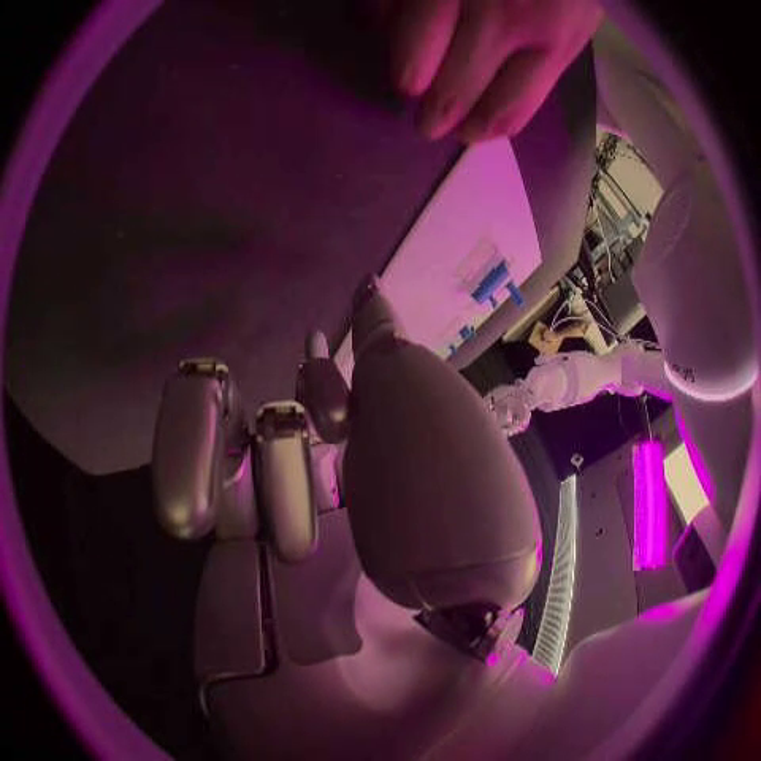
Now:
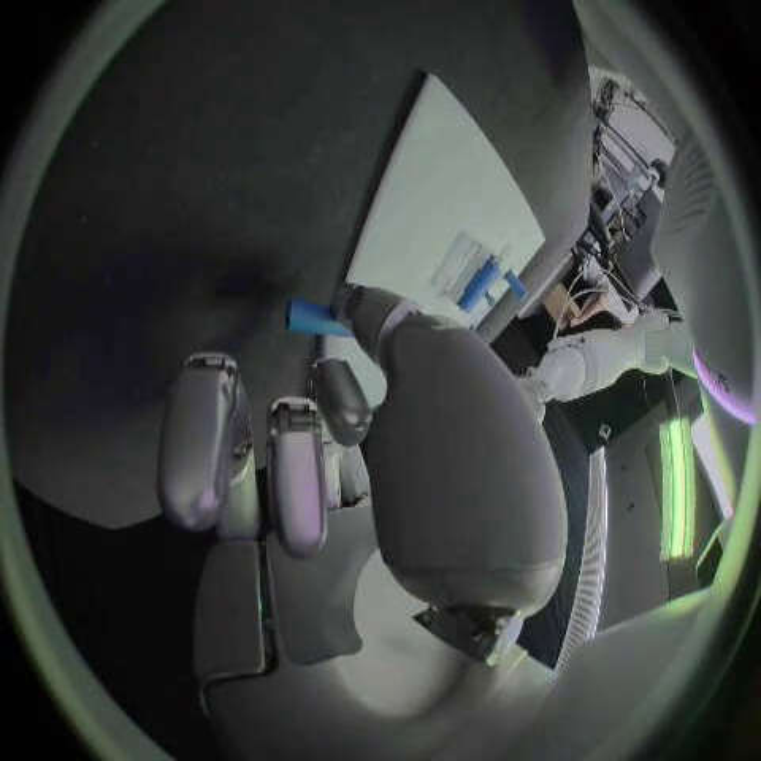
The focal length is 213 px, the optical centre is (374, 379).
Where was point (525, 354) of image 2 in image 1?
[505, 376]
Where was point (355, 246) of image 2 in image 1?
[416, 217]
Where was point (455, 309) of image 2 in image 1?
[469, 301]
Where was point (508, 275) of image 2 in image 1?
[509, 284]
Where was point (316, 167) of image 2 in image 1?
[413, 143]
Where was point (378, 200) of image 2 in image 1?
[442, 186]
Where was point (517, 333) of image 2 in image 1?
[497, 355]
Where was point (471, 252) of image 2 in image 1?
[489, 253]
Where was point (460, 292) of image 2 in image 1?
[476, 285]
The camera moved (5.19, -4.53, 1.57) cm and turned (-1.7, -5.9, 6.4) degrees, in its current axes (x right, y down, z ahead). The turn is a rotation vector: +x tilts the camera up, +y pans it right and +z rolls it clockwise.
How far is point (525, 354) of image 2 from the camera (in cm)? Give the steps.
Match in image 1: (505, 376)
Lens distortion: too large to triangulate
Depth by eye ~ 199.4 cm
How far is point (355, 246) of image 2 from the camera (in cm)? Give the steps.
Match in image 1: (416, 217)
Lens distortion: too large to triangulate
Depth by eye ~ 13.7 cm
